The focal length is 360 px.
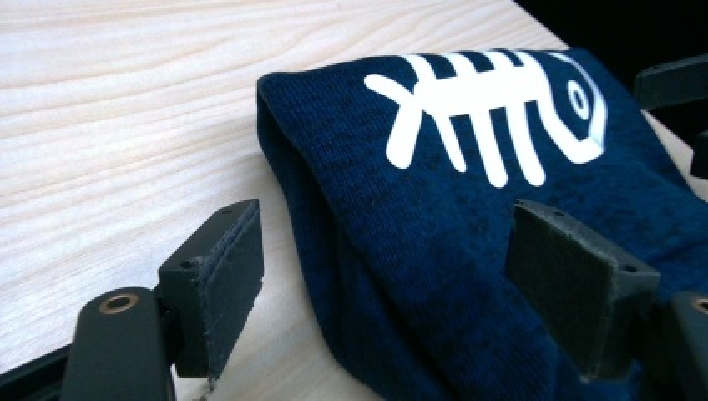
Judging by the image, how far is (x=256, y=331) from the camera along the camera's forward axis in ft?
0.398

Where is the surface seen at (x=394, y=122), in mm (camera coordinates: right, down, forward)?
(14, -26, 122)

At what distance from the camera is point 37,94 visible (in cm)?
14.3

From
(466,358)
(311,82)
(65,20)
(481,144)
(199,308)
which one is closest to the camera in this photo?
(199,308)

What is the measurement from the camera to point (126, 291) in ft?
0.215

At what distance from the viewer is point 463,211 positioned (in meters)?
0.125

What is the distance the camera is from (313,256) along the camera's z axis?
0.411 ft

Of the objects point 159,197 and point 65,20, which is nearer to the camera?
point 159,197

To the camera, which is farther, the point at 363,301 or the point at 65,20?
the point at 65,20

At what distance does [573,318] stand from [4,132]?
187 mm

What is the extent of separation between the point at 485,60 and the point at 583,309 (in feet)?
0.376

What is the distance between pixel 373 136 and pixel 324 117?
1.6cm

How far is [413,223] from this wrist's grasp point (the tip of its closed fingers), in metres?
0.010

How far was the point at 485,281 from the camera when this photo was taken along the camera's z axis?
0.108m

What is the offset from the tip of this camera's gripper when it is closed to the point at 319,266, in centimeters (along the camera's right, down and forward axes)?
(-2.1, 1.5, 1.1)

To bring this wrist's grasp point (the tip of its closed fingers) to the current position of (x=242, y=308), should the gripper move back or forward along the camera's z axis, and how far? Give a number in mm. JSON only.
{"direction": "back", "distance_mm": 28}

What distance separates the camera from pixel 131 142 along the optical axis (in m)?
0.144

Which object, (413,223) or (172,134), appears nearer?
(413,223)

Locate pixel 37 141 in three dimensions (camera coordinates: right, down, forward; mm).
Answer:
(-117, -22, 133)

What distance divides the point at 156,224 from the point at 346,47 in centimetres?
15.6

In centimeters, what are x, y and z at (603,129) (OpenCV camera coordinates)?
(12.4, -3.6, 18.0)

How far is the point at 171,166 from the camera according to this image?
0.144m

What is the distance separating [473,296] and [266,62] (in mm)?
159

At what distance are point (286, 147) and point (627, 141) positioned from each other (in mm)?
170

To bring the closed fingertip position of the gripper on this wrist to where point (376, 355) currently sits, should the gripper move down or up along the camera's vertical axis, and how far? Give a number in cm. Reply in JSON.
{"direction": "down", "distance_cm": 3.9}

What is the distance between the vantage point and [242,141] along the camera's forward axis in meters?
0.162

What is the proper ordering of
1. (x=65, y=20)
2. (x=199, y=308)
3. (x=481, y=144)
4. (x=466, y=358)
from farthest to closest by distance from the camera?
(x=65, y=20), (x=481, y=144), (x=466, y=358), (x=199, y=308)
